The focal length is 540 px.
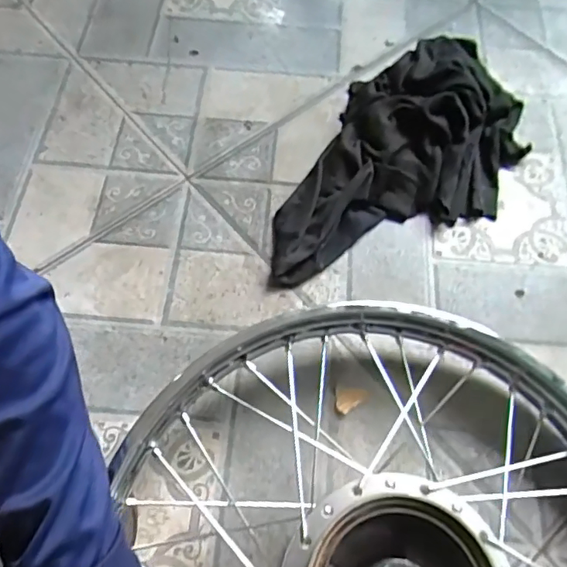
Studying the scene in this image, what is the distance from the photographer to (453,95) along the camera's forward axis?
0.598 meters

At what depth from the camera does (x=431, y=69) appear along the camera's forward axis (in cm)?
64.3

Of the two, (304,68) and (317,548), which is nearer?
(317,548)

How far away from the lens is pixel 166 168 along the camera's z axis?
2.051ft

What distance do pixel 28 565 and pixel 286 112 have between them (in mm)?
542

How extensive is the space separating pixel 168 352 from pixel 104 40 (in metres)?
0.480

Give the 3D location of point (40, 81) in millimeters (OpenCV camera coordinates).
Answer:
(-304, -252, 674)

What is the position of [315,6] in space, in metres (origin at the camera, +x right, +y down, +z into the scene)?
(0.046, -0.393, 0.765)

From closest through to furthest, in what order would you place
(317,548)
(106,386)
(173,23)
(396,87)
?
(317,548), (106,386), (396,87), (173,23)

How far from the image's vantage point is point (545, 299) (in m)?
0.560

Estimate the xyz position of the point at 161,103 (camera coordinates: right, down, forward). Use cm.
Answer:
(-15.2, -22.4, 66.9)

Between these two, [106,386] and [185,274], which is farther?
[185,274]

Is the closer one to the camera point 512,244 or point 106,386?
point 106,386

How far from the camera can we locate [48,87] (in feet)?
2.192

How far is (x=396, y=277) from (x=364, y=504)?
252 mm

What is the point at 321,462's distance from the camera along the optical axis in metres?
0.468

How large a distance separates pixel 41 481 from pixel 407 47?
2.180ft

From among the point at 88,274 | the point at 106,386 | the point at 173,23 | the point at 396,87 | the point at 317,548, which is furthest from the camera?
the point at 173,23

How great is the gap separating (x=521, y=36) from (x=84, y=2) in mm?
611

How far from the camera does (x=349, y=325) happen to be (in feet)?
1.581

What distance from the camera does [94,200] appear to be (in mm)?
601

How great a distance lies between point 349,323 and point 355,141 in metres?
0.234

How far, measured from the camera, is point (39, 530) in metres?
0.279
